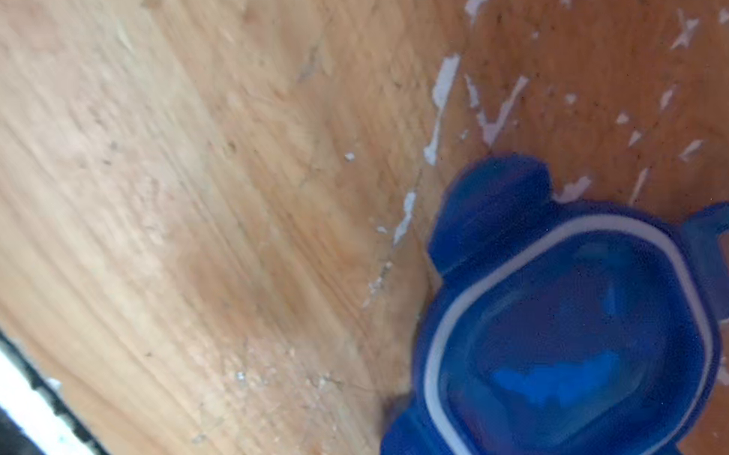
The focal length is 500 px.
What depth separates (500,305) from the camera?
5.15 inches

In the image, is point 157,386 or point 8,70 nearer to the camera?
point 8,70

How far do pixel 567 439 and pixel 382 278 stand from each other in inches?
3.04

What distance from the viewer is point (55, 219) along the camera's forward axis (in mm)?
108

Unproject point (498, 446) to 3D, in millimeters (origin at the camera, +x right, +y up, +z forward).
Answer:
(39, -59, 143)

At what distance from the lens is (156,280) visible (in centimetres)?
11.5

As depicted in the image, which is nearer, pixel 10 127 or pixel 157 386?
pixel 10 127

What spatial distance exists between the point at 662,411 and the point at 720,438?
4.0cm

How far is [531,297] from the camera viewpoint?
0.13 m

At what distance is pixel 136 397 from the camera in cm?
12.3

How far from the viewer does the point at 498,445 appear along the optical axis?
143 mm

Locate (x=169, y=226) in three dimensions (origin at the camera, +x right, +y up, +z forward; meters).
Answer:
(-0.043, 0.000, 0.112)

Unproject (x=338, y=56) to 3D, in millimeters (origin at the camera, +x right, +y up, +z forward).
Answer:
(-5, 34, 108)

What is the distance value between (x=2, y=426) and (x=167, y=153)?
2.93 inches

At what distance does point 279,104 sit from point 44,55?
1.76 inches

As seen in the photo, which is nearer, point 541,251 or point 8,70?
point 8,70

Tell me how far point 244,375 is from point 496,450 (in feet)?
0.25

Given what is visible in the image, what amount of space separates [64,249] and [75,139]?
0.074ft

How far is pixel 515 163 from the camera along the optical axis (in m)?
0.12

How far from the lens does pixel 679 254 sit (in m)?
0.13

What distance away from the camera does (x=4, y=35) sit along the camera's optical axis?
9.8 centimetres
